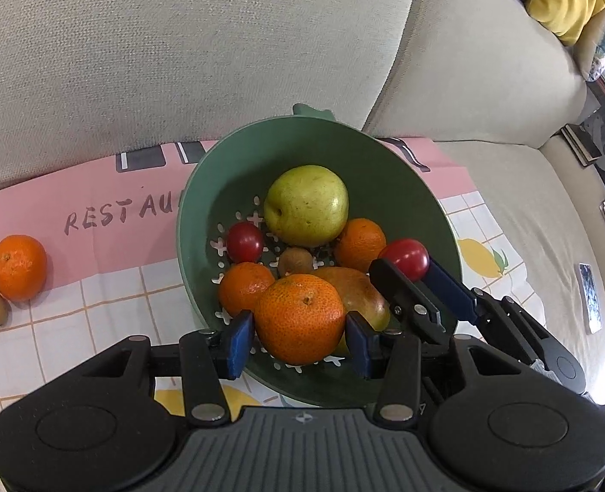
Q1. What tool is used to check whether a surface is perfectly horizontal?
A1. A spirit level

Q2. How far does the camera sit from the green colander bowl located at (215,196) in cm?
A2. About 21.1 centimetres.

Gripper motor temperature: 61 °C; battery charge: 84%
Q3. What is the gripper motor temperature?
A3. 61 °C

Q4. Check which of pixel (336,334) and the yellow-green pear located at (307,204) is farther from the camera.
A4. The yellow-green pear located at (307,204).

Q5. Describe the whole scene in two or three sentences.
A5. A black gripper is holding an orange fruit over a green bowl with holes in its base, which has more fruit and some small red items in it. The bowl sits on a pink and white cloth with a grid pattern and lettering. Behind it is a light-coloured sofa, and another orange fruit lies on the cloth at the left.

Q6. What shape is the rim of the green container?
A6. Round

Q7. For this photo, is pixel (422,76) or the red tomato located at (244,240) closer to the camera?
A7. The red tomato located at (244,240).

Q8. Okay, the backrest located at (172,50) versus the large orange located at (299,318): which one's closer to the camera?
A8. The large orange.

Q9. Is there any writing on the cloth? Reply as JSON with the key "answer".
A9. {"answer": "yes"}

